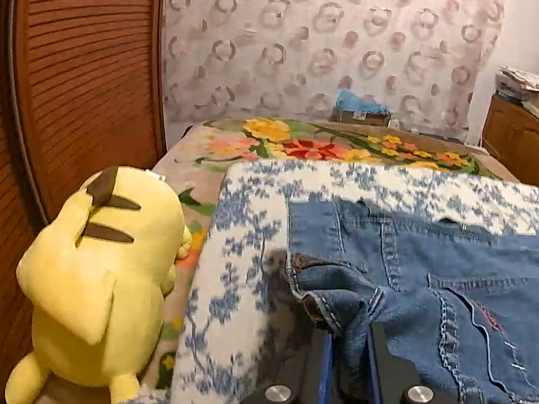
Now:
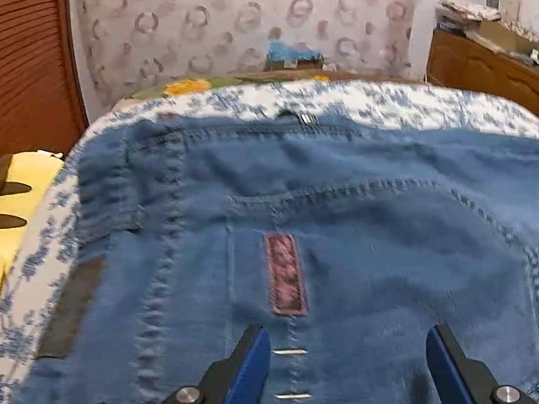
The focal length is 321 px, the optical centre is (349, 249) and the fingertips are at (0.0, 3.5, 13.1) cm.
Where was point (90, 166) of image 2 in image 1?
[302, 222]
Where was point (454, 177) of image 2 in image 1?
out of view
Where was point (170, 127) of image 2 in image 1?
[383, 214]
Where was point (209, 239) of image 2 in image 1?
[423, 300]
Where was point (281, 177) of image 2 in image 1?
[456, 266]
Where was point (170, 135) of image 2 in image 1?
[383, 219]
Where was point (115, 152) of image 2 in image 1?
[329, 218]
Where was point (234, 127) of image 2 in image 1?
[425, 224]
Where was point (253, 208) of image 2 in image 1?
[444, 284]
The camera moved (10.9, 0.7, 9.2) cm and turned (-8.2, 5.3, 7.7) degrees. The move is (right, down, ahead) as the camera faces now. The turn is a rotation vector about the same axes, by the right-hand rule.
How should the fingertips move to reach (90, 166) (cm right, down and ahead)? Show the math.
In image 1: (302, 222)
Lens distortion: too large to triangulate
Depth by eye ≈ 15.8 cm
Right of the camera ≈ -17.5 cm
Down from the camera ≈ -5.6 cm
Offset = (right, down, depth) - fingertips = (-17.5, -5.6, 15.8) - (0.0, 3.5, 13.1) = (-17.5, -9.1, 2.7) cm
Between the fingers? no
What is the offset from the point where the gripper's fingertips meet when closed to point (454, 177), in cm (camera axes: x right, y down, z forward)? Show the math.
In image 1: out of view, so can't triangulate
Depth by eye ≈ 22.4 cm
Right of the camera ≈ 7.7 cm
Down from the camera ≈ -5.3 cm
Offset = (right, down, depth) - fingertips = (7.7, -5.3, 22.4) - (0.0, 3.5, 13.1) = (7.7, -8.8, 9.3) cm
Between the fingers? no
